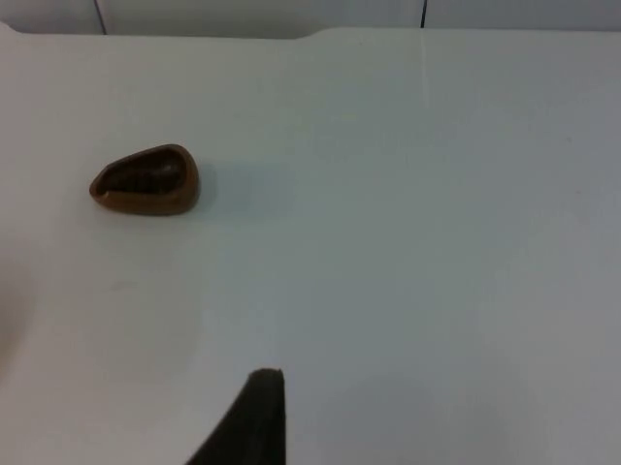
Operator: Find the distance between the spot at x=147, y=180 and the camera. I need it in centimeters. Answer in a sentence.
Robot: The camera's distance to the spot at x=147, y=180 comes out to 53.4 centimeters.
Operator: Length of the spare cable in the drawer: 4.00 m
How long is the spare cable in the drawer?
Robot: The spare cable in the drawer is 4.00 m long.
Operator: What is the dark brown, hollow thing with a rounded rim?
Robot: A small dark brown hollow object, like a dish
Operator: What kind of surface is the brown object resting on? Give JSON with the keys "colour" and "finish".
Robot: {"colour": "pale grey", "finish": "smooth"}
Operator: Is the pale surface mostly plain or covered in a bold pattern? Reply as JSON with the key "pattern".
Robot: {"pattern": "plain"}
